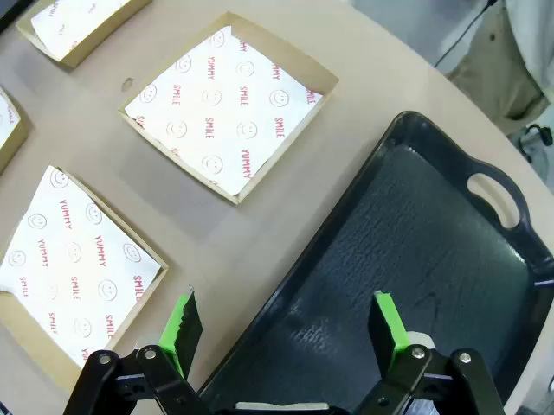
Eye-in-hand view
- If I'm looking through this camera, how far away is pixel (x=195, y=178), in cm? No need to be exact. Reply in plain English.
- It's 25 centimeters away.
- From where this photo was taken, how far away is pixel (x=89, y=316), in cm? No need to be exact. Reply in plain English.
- The camera is 22 centimeters from pixel (x=89, y=316).
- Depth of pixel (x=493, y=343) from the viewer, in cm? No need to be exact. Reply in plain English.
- Pixel (x=493, y=343) sits about 26 centimeters away.
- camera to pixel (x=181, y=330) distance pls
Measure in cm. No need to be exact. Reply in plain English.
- Roughly 11 centimeters from the viewpoint.
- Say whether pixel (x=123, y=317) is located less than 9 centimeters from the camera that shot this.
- nope
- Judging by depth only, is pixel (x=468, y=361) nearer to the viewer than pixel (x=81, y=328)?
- yep
